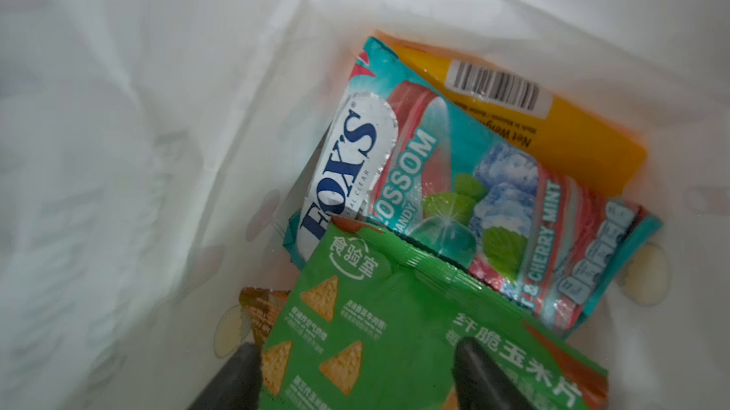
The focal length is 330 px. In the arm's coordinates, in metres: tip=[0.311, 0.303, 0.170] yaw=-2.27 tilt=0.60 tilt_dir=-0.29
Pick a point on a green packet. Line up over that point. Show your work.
Green packet: at (383, 348)
Spot straight below the gripper: (384, 300)
Offset right in the picture ≈ 0.001 m
Offset up in the picture ≈ -0.016 m
Picture right, in the arm's axes = (cos(yaw), sin(yaw)) = (cos(-2.27), sin(-2.27)) = (-0.644, -0.765)
Picture up, in the arm's axes = (-sin(yaw), cos(yaw)) = (0.765, -0.644)
Move = offset right × picture right + offset up × picture up = 0.001 × (-0.644, -0.765) + (-0.016) × (0.765, -0.644) = (-0.013, 0.010) m
Target = tip + move = (0.311, 0.303) + (-0.013, 0.010) = (0.298, 0.313) m
Length of the move = √((-0.013)² + 0.010²) = 0.016 m
Lined up before moving (within 0.02 m)? 0.016 < 0.02, so yes
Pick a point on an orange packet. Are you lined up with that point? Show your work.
Orange packet: at (535, 115)
Spot straight below the gripper: (384, 300)
Offset right in the picture ≈ 0.067 m
Offset up in the picture ≈ 0.077 m
Picture right, in the arm's axes = (cos(yaw), sin(yaw)) = (cos(-2.27), sin(-2.27)) = (-0.644, -0.765)
Picture up, in the arm's axes = (-sin(yaw), cos(yaw)) = (0.765, -0.644)
Move = offset right × picture right + offset up × picture up = 0.067 × (-0.644, -0.765) + 0.077 × (0.765, -0.644) = (0.016, -0.101) m
Target = tip + move = (0.311, 0.303) + (0.016, -0.101) = (0.327, 0.202) m
Length of the move = √(0.016² + (-0.101)²) = 0.102 m
Lined up (within 0.02 m)? 0.102 ≥ 0.02, so no
